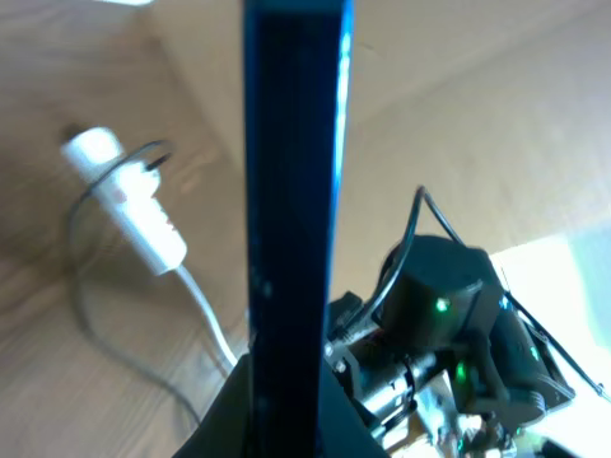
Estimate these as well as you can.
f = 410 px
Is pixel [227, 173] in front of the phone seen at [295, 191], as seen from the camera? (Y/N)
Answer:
N
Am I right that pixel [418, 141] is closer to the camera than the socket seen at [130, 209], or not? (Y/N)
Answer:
N
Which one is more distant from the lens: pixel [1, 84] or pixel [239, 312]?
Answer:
Pixel [239, 312] is the more distant one.
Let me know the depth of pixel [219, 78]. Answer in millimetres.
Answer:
Pixel [219, 78] sits about 867 mm away.
